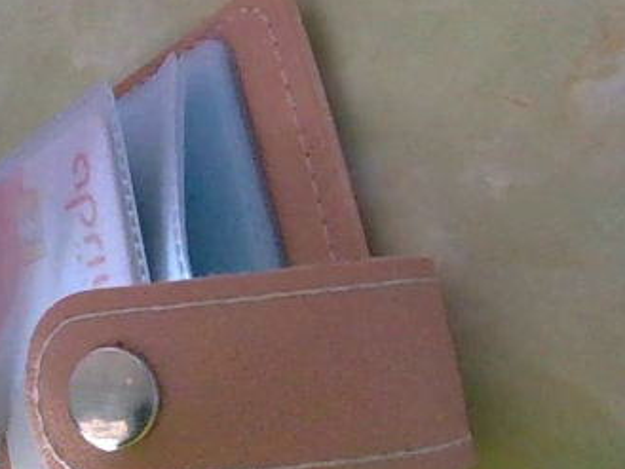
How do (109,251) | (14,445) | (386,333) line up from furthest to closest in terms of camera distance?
(14,445) → (109,251) → (386,333)

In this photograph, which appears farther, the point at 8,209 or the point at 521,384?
the point at 8,209

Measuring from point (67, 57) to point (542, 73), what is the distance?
0.089 m

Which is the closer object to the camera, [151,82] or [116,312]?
[116,312]

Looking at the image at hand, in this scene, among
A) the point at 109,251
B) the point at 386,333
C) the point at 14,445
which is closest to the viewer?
the point at 386,333

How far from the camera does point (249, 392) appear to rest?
71 millimetres

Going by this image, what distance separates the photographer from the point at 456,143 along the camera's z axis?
0.277 ft

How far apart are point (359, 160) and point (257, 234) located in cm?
1.6

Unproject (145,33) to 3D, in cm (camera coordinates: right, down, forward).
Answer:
(-2.7, -3.3, 11.7)

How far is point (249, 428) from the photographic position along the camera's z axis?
0.233 feet

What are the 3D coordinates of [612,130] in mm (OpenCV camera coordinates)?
(30, -10, 74)

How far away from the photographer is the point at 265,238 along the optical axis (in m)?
0.088

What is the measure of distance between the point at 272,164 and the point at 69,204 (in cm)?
3.1

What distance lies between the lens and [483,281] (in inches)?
3.30

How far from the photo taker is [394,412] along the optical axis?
71 millimetres

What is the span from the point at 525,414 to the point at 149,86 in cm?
6.1

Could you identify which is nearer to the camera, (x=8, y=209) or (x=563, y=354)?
(x=563, y=354)

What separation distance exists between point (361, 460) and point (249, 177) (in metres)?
0.036

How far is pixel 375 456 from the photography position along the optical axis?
71 millimetres

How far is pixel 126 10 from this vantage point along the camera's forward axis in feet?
0.394

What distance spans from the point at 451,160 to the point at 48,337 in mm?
47

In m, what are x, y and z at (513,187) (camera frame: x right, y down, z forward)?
(0.022, -0.005, 0.081)

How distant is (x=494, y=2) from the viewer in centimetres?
8.0
